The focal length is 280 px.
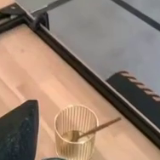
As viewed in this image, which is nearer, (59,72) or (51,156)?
(51,156)

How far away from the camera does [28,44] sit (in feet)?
2.51

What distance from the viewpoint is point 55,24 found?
2160 millimetres

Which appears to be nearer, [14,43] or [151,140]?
[151,140]

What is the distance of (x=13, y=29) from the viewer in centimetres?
80.1

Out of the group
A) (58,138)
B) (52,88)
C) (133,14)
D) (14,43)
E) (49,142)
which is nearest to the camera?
(58,138)

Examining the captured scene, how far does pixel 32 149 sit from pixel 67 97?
0.57 metres

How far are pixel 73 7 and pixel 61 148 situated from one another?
193.0cm

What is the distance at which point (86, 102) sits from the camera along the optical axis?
2.146ft

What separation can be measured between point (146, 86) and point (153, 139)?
4.094 feet

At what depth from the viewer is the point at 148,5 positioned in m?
2.37

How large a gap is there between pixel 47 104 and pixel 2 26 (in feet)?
0.97

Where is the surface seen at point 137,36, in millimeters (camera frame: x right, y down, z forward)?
(439, -337, 2109)

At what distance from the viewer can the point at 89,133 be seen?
504 millimetres

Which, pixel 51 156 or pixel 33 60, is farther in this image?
pixel 33 60

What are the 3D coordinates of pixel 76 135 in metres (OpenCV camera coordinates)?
(-0.008, 0.112, 0.565)

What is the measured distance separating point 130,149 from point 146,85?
127.5cm

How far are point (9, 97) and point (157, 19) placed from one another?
1.87 metres

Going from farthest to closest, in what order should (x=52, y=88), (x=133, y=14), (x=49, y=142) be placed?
(x=133, y=14) → (x=52, y=88) → (x=49, y=142)

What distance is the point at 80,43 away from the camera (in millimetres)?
2035

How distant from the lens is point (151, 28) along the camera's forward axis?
217.5 centimetres

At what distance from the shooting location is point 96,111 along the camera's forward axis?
64.0 cm

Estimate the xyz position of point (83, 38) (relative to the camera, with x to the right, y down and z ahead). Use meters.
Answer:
(0.028, -0.312, 2.071)
